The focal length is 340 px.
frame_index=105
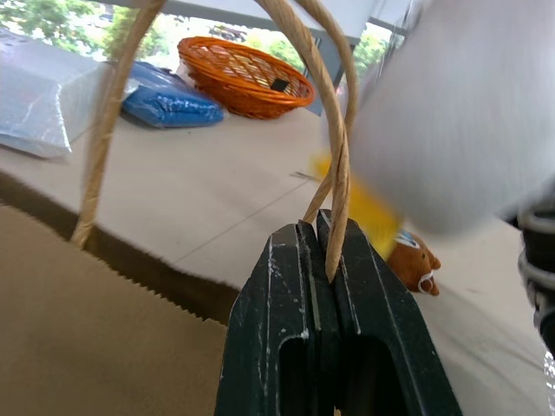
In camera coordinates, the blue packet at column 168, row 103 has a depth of 18.3 in.
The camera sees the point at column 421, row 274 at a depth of 14.4 in.
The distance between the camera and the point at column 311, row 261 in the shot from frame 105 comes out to 2.8 in.
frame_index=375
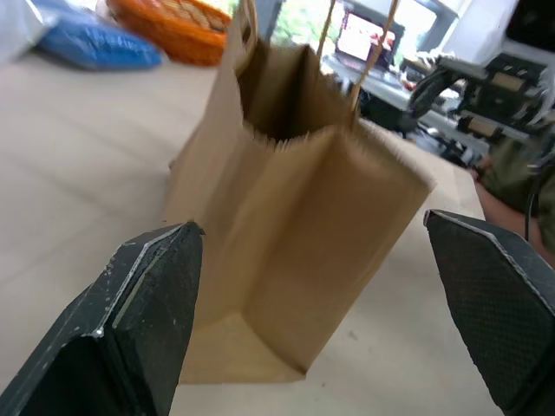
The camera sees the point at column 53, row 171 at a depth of 10.5 in.
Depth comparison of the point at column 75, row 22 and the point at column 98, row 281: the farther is the point at column 75, row 22.
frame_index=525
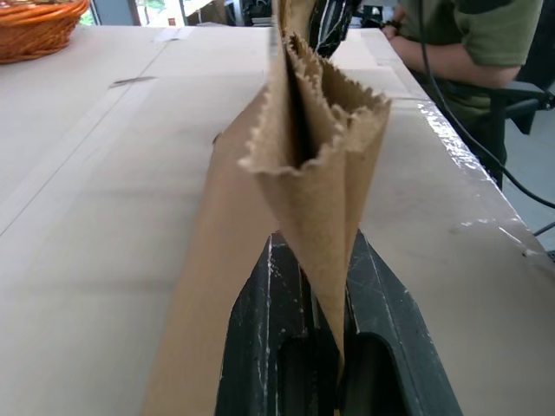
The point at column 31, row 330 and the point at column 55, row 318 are 0.4 in apart.
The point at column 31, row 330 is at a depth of 6.8 in.
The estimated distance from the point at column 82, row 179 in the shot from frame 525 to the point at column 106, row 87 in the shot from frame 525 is 7.6 in.
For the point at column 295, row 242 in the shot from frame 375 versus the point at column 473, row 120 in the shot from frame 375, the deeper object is the point at column 473, row 120 in the shot from frame 375.
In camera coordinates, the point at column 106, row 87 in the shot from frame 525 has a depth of 16.3 in.
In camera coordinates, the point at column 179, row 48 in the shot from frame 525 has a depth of 20.9 in.
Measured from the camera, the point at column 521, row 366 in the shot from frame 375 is 2.4 in away.
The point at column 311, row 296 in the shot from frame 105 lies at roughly 2.5 in from the camera.
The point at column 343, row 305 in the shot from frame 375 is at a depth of 7.1 in.
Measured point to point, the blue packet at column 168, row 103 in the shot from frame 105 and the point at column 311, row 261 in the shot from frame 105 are 17.7 in apart.
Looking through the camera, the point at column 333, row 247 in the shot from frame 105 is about 2.7 in away.
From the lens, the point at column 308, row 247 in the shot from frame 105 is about 3.0 in away.
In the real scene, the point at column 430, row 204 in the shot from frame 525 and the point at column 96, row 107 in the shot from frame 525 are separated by 13.8 in, point to point.
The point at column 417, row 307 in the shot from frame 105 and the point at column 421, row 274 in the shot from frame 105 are 13.2 in apart.
